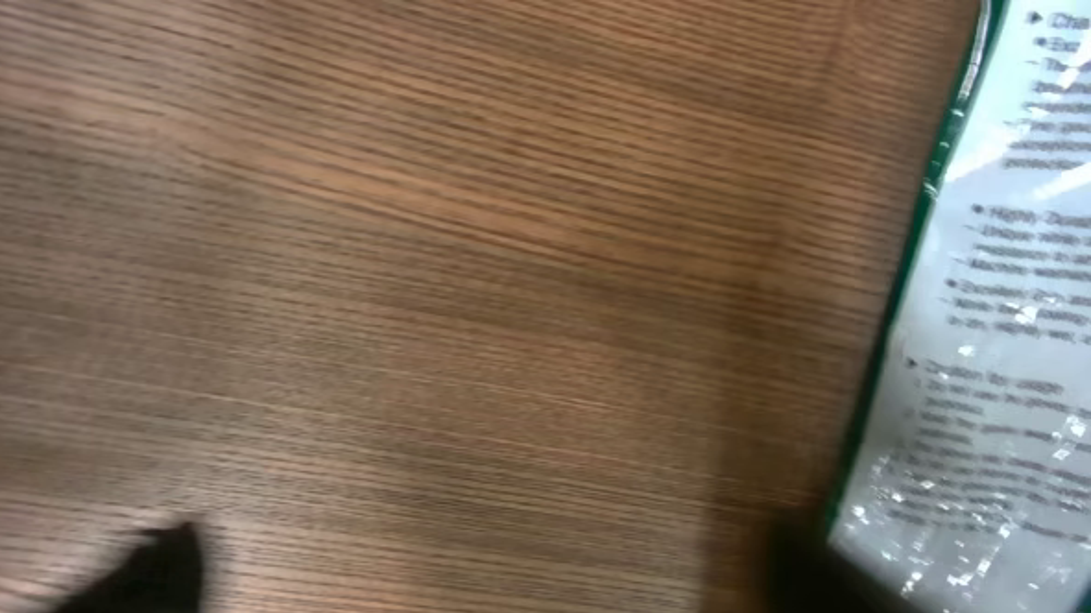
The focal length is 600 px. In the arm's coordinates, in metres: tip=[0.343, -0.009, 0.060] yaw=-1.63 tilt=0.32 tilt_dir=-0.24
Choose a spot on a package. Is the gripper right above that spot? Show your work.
Package: at (962, 506)
Where the gripper would land: (482, 418)
Gap right in the image ≈ 0.148 m
Gap up in the image ≈ -0.029 m
Image right, in the arm's axes = (cos(yaw), sin(yaw)) = (cos(-1.63), sin(-1.63)) = (-0.059, -0.998)
Image up, in the arm's axes = (-sin(yaw), cos(yaw)) = (0.998, -0.059)
Move = gap right × image right + gap up × image up = 0.148 × (-0.059, -0.998) + (-0.029) × (0.998, -0.059) = (-0.038, -0.146) m
Target = tip + move = (0.343, -0.009) + (-0.038, -0.146) = (0.305, -0.155) m
Length of the move = √((-0.038)² + (-0.146)²) = 0.151 m
Lined up (within 0.02 m)? 0.151 ≥ 0.02, so no
